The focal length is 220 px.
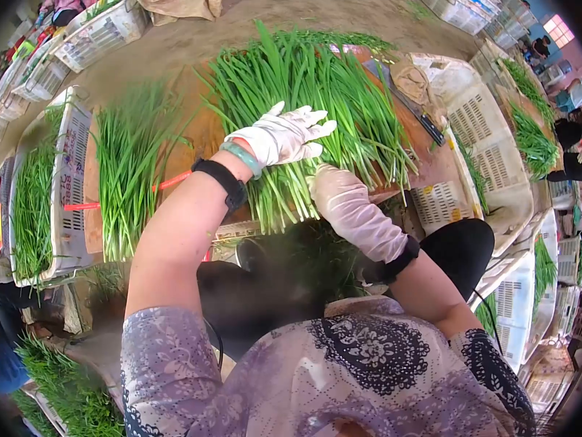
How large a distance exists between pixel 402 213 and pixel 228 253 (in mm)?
659

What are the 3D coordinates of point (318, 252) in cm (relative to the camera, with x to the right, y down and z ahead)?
(8.6, 10.9, 70.2)

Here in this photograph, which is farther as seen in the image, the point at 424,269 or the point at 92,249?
the point at 92,249

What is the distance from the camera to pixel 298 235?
70.7cm

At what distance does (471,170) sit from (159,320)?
3.811ft

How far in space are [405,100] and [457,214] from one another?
38.5cm

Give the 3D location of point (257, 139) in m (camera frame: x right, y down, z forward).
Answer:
(-0.042, -0.100, 0.269)

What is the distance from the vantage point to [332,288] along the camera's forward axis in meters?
0.715

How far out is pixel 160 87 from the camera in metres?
0.373

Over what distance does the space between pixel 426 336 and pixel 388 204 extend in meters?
0.673

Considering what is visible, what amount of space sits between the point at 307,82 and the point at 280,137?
7.24 inches

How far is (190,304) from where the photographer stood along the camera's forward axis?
196 mm

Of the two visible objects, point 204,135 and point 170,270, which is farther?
point 204,135

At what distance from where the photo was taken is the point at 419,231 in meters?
0.810

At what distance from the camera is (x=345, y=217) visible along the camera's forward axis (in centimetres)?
27.6

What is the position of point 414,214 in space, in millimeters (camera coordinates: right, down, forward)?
(500, -18, 810)

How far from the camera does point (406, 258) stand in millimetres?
246

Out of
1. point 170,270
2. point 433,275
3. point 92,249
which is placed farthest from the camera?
point 92,249

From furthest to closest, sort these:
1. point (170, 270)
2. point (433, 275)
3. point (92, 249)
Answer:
point (92, 249) → point (433, 275) → point (170, 270)

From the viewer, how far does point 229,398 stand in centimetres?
13.3

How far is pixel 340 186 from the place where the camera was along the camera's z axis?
0.967 feet

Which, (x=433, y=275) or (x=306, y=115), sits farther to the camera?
(x=306, y=115)

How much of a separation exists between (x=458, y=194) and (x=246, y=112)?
23.95 inches
